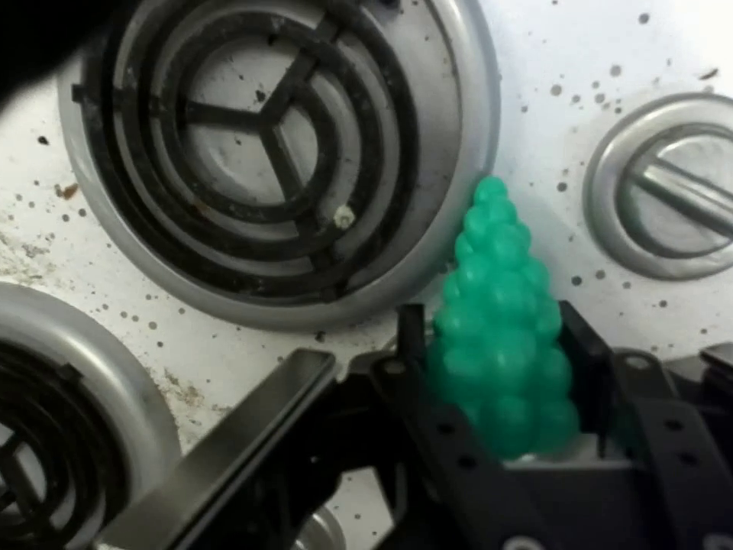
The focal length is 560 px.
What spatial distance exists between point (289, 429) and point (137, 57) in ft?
0.397

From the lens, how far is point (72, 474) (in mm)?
213

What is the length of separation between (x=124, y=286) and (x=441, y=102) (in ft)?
0.418

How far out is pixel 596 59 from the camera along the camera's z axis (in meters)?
0.154

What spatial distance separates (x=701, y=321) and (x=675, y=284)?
0.015 meters

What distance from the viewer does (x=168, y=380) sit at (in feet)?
0.693

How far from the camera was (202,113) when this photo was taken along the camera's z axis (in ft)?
0.556

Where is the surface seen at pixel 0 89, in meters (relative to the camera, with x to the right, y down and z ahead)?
(-0.119, -0.060, 0.189)

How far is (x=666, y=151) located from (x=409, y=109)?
7.1 cm

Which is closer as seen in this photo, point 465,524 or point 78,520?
point 465,524

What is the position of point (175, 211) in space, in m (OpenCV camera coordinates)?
(-0.058, -0.020, 0.175)

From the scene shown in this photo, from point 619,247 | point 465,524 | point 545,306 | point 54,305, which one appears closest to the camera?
point 465,524

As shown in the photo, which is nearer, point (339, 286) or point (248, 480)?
point (248, 480)

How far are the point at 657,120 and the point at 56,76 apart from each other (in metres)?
0.184

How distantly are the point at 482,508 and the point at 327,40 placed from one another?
12.7 centimetres

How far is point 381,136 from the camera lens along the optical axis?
15.9 centimetres

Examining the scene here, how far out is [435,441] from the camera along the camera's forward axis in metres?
0.093

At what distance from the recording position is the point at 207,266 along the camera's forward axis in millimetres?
181

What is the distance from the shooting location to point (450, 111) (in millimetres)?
158

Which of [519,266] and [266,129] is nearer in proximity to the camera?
[519,266]

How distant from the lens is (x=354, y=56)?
0.517 ft

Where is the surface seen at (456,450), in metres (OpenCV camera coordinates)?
(0.015, 0.028, 0.090)

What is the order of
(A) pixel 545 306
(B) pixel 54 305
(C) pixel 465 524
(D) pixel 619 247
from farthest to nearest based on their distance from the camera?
1. (B) pixel 54 305
2. (D) pixel 619 247
3. (A) pixel 545 306
4. (C) pixel 465 524
